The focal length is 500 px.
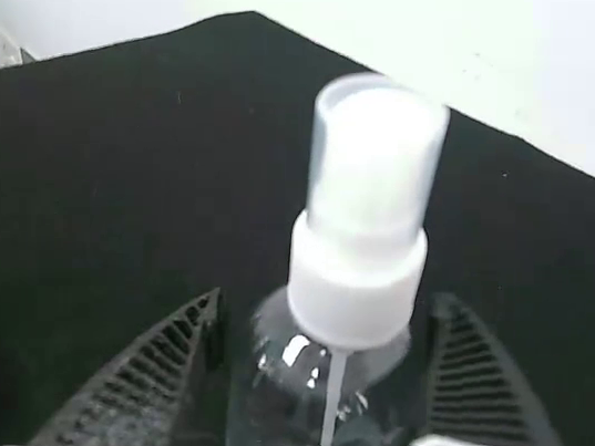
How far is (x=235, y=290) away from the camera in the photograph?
0.712 ft

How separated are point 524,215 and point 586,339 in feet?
0.246

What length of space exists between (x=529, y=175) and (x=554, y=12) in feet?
0.374

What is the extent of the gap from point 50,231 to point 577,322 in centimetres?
23.9

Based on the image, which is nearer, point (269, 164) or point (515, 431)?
point (515, 431)

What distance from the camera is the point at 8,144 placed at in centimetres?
27.6

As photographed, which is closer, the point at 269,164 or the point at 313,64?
the point at 269,164

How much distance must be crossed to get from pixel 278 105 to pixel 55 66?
154 millimetres

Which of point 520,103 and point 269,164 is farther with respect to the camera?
point 520,103

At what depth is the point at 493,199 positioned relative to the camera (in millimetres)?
275

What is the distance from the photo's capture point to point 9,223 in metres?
0.234

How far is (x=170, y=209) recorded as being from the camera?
0.819ft

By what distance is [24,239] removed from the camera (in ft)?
0.746

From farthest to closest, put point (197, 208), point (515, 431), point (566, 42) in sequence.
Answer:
point (566, 42) > point (197, 208) > point (515, 431)

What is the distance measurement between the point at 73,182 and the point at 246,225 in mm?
95

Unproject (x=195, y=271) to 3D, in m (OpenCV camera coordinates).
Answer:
(-0.046, 0.022, 0.223)

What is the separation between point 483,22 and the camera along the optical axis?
361mm

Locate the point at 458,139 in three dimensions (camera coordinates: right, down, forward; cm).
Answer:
(9.8, -5.1, 31.4)

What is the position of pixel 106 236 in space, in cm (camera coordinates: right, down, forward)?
(-8.9, 0.6, 23.3)

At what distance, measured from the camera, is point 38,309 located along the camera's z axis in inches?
7.92

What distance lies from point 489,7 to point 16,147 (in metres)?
0.316

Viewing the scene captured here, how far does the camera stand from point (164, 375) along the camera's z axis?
9.7cm

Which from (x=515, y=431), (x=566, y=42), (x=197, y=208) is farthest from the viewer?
(x=566, y=42)
